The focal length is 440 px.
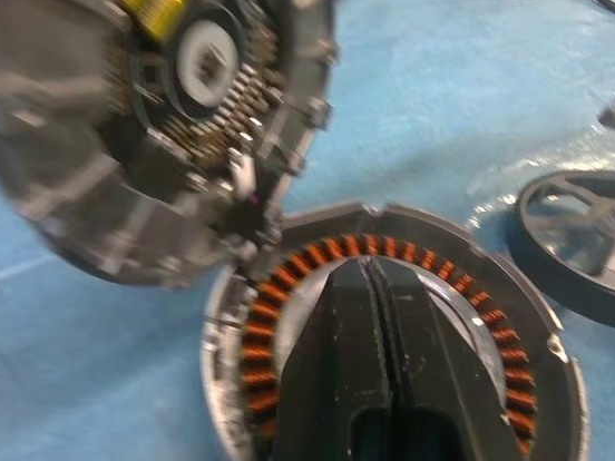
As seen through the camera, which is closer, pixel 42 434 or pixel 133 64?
pixel 133 64

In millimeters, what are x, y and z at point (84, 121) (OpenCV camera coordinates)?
(-33, -16, 65)

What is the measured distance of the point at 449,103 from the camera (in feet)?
0.812

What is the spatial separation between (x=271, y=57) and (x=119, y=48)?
44 mm

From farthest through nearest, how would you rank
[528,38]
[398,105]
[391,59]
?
[528,38], [391,59], [398,105]

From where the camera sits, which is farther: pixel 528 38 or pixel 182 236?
pixel 528 38

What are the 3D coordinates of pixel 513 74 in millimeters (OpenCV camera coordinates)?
(136, -104, 286)

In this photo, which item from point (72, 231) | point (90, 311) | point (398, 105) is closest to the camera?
point (72, 231)

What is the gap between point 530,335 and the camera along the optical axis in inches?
4.75

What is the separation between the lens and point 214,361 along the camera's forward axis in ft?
0.321

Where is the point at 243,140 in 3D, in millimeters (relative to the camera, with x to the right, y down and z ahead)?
(-16, -22, 106)

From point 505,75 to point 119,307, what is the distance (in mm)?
270

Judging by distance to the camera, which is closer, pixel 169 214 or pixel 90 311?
pixel 169 214

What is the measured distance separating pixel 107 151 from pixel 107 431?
0.078m

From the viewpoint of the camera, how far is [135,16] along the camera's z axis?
2.72 inches

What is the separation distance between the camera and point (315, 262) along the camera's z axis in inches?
4.97

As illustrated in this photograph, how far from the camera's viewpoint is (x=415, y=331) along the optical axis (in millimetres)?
67

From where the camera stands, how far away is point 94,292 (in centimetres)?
13.4

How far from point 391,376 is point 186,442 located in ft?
0.249

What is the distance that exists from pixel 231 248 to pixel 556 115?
0.243 m

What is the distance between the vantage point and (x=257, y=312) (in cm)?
11.3

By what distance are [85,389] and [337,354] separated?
0.087 meters

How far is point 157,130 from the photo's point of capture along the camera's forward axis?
0.270 ft
